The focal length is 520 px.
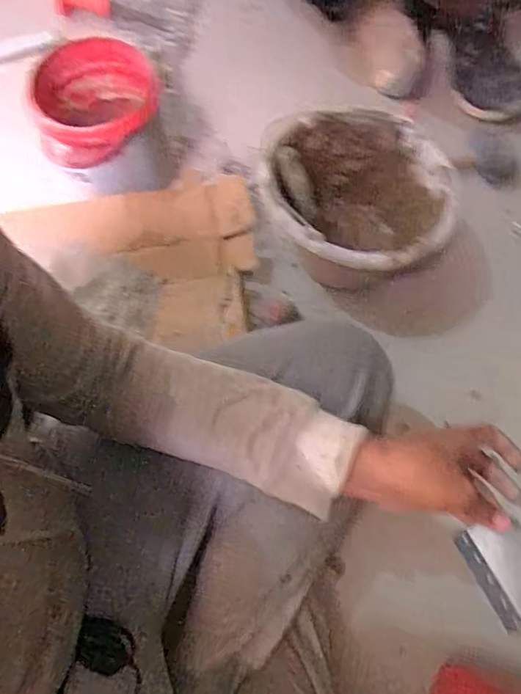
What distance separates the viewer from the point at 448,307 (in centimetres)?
85.8

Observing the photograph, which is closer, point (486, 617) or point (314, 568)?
point (314, 568)

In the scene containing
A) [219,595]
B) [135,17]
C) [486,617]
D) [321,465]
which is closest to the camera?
[321,465]

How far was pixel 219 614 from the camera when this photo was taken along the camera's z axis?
50.2cm

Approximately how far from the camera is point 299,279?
79.6 centimetres

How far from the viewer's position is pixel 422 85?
93.2 centimetres

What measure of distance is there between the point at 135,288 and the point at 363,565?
0.50 metres

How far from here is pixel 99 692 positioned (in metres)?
0.45

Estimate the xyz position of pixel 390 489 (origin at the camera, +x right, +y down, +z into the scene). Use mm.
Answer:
(106, 116, 422)

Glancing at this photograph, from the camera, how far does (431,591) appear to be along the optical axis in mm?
653

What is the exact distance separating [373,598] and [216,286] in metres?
0.48

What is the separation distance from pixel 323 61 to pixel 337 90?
0.06 m

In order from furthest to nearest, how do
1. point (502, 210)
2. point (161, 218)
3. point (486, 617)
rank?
point (502, 210) → point (161, 218) → point (486, 617)

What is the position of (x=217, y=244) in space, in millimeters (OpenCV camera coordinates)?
(-66, -156, 790)

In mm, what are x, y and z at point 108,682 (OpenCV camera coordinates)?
(-132, 291, 449)

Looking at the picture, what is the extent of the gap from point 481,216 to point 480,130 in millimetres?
154

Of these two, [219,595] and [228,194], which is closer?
[219,595]

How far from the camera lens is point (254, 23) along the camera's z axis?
1016 mm

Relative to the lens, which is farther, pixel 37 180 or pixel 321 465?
pixel 37 180

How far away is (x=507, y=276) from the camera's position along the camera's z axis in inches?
33.29

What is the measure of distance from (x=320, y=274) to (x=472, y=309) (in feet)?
0.88

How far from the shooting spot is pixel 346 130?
0.73 m

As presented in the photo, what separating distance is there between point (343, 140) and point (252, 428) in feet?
1.60
